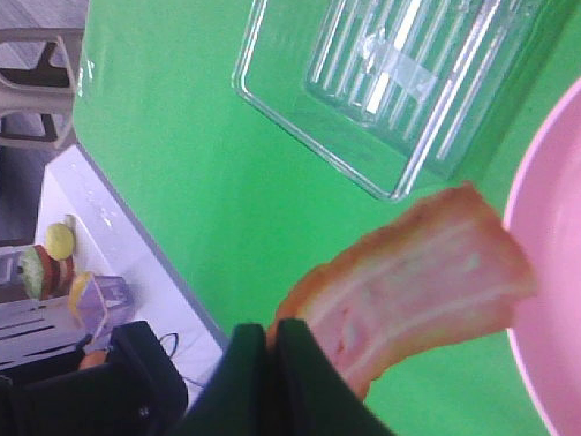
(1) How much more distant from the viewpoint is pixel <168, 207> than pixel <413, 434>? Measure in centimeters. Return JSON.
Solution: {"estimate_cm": 16.9}
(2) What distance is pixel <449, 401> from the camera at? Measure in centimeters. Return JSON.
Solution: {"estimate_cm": 30.9}
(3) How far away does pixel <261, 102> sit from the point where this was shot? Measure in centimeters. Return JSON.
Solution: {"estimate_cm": 33.7}
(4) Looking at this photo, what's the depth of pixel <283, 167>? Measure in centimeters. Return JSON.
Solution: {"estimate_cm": 38.6}
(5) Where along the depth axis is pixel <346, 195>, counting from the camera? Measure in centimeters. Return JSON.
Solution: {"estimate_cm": 34.8}
